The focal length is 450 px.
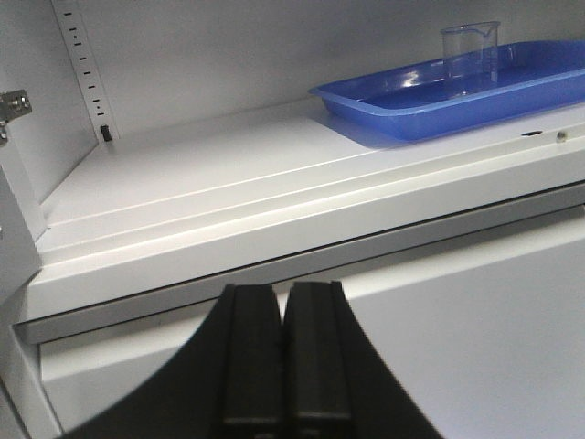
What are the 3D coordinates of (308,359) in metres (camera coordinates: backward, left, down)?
(-0.079, -0.005, 0.028)

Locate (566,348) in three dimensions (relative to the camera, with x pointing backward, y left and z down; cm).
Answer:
(-36.2, -22.6, 11.9)

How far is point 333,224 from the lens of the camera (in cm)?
30.4

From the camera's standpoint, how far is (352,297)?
31.3cm

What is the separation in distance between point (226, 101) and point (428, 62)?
11.78 inches

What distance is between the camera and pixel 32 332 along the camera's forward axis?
0.285 metres

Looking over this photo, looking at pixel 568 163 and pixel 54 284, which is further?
pixel 568 163

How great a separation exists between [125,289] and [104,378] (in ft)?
0.205

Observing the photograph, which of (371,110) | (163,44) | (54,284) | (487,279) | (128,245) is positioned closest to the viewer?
(54,284)

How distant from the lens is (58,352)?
0.968 ft

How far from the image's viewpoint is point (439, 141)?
377mm

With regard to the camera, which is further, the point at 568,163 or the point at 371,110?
the point at 371,110

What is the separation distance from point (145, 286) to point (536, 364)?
12.06 inches

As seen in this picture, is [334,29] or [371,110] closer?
[371,110]

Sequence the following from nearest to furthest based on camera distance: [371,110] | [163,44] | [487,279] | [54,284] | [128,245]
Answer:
1. [54,284]
2. [128,245]
3. [487,279]
4. [371,110]
5. [163,44]

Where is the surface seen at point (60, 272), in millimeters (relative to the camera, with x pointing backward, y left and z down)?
(-282, 138, 45)

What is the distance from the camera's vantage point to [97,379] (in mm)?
296

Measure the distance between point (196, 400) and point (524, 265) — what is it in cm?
32.1

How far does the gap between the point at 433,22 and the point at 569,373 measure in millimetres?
560

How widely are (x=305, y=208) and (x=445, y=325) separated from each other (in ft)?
0.445

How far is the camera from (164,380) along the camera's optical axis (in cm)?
7.8

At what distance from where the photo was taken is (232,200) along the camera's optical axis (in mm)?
337

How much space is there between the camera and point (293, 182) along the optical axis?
1.150 ft
